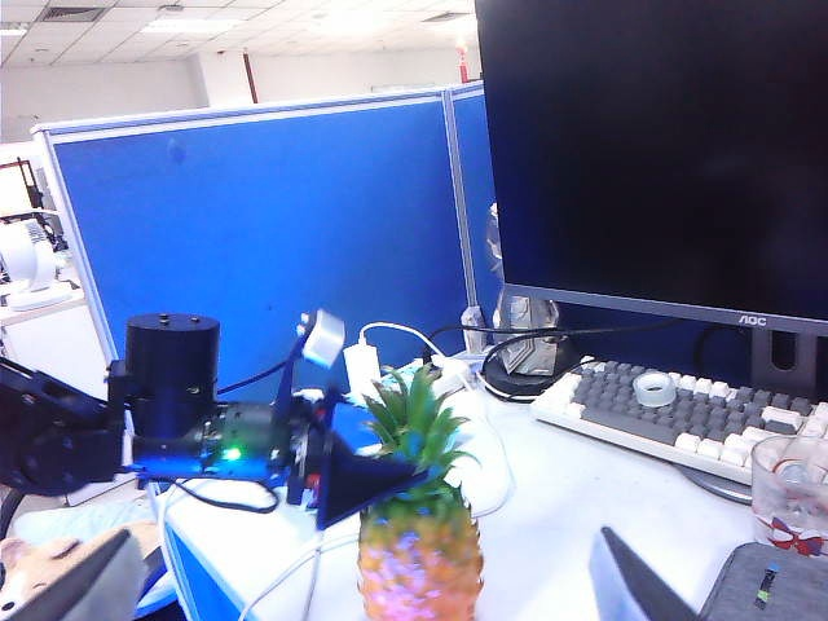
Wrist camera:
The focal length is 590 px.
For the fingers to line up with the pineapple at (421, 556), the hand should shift 0.4cm right.
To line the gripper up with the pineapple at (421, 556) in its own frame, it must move 31.2cm down.
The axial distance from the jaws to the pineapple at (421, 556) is 22.0cm.
